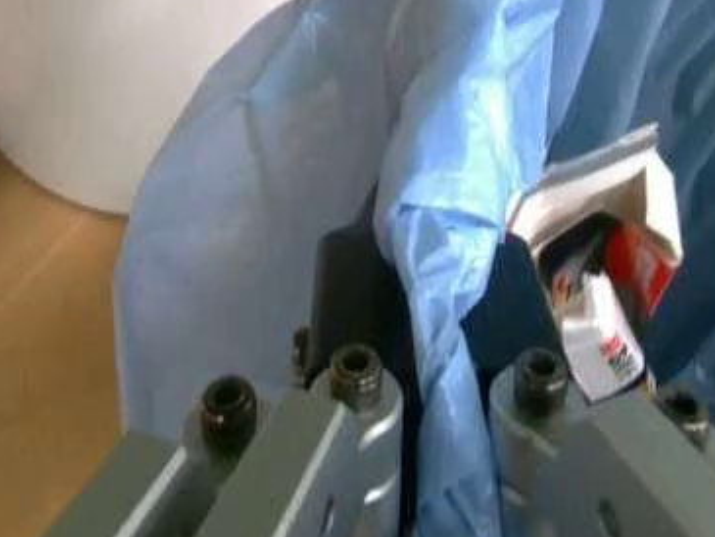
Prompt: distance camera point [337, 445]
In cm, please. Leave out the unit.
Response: 8.5

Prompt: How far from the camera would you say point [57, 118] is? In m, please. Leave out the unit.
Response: 0.415

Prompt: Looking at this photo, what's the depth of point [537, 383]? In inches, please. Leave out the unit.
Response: 3.6

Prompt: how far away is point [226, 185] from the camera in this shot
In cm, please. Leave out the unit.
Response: 15.2

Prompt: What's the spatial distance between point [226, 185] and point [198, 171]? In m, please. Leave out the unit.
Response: 0.008

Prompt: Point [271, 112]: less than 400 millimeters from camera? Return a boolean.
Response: True

